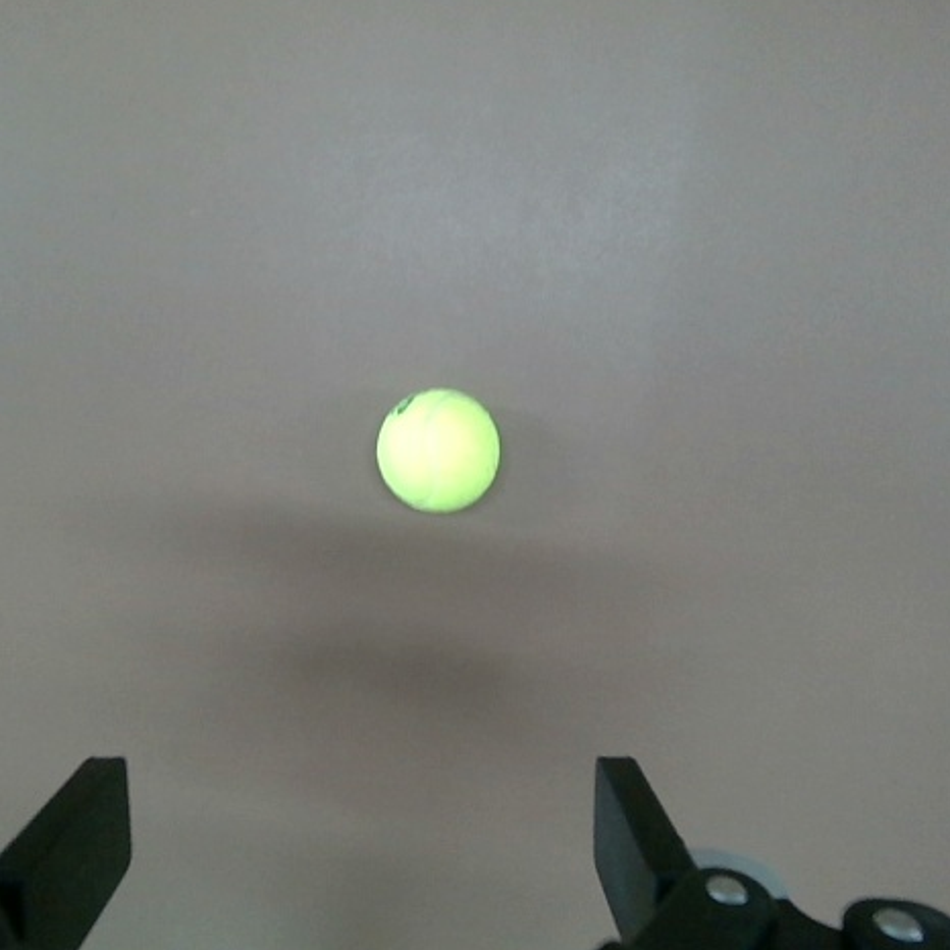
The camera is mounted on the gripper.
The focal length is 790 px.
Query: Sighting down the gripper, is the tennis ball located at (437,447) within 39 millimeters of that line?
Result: no
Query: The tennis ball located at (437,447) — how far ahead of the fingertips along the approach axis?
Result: 24.2 centimeters
